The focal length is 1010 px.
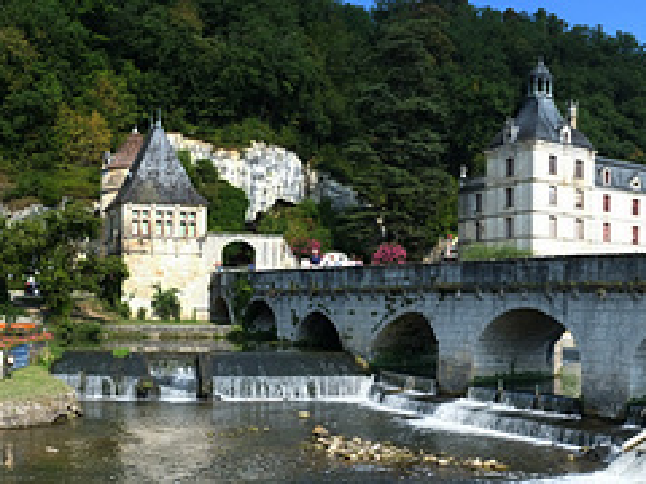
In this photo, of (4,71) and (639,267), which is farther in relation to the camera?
(4,71)

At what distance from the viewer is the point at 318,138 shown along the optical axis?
7629 centimetres

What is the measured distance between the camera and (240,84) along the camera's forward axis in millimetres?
72257

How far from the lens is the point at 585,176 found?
2467 inches

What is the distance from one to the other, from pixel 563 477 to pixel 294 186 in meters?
51.6

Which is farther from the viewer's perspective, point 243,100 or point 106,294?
point 243,100

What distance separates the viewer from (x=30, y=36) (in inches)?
2982

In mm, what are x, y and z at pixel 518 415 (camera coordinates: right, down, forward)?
(4701, 4174, 24106)

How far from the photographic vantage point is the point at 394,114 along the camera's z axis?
75.4 metres

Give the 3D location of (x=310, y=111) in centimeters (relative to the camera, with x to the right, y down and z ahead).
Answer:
(-83, -973, 7590)

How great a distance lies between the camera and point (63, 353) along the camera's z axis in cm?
3382

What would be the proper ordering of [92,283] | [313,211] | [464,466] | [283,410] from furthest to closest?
[313,211]
[92,283]
[283,410]
[464,466]

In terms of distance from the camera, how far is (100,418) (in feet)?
83.8

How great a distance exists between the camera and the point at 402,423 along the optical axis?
81.2ft

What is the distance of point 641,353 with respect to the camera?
23118mm

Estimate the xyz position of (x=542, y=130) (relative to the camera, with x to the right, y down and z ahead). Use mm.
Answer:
(13263, -6747, 60425)

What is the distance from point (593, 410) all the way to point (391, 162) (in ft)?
165

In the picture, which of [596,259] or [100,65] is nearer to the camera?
[596,259]

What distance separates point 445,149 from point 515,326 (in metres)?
46.6

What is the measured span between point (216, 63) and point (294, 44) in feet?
26.1

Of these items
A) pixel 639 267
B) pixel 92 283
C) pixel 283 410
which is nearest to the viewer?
pixel 639 267

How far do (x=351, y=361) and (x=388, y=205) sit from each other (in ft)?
103

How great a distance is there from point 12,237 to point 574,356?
23.5 m
